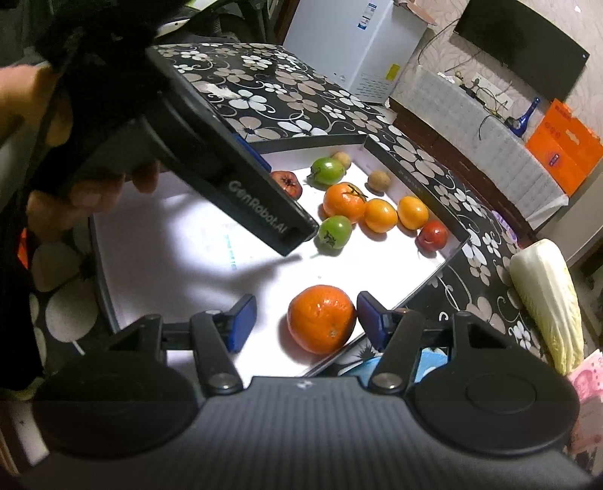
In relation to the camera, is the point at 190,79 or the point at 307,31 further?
the point at 307,31

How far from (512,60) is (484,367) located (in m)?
2.17

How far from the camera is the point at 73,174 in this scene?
0.09 meters

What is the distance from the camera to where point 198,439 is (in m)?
0.04

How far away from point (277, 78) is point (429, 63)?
1.92 metres

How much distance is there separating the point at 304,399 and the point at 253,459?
19 millimetres

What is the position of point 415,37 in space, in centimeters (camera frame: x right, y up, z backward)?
(80.3, 142.3, -157.6)

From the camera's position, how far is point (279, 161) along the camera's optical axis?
26.8cm

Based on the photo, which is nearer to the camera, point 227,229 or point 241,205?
point 241,205

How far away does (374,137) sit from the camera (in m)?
0.44

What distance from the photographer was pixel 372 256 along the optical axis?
24.8 cm

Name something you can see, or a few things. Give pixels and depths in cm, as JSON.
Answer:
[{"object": "orange tangerine", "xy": [322, 319], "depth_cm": 14.2}]

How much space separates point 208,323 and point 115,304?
4.16 inches

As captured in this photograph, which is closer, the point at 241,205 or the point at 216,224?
the point at 241,205

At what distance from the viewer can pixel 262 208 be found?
117 millimetres

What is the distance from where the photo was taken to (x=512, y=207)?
132.6 cm

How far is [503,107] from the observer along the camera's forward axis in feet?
4.78

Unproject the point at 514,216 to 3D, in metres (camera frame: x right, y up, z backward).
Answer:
(1.242, 0.089, -1.330)
